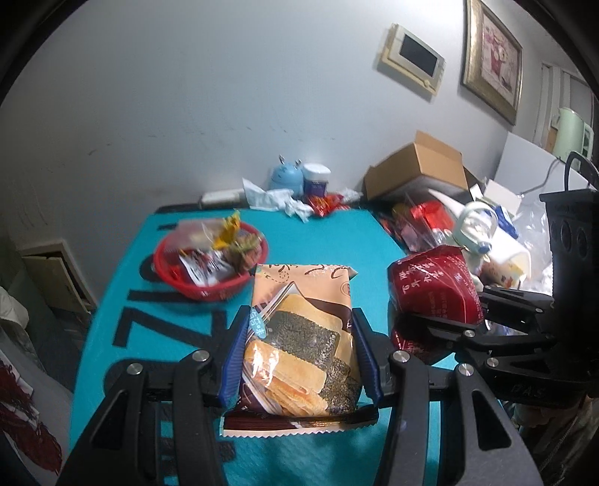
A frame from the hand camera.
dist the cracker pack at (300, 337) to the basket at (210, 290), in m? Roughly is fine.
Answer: 0.20m
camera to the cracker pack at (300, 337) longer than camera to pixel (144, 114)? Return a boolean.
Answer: False
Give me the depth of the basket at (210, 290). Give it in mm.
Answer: 269mm
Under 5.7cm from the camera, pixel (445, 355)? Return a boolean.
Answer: False
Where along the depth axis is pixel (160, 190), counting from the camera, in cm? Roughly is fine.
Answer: 54cm
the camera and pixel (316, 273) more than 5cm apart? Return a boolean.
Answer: True
